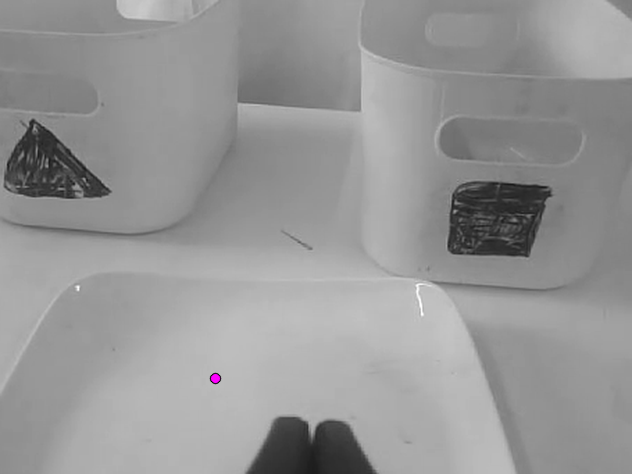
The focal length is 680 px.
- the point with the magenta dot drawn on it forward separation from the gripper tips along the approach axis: 9.7 inches
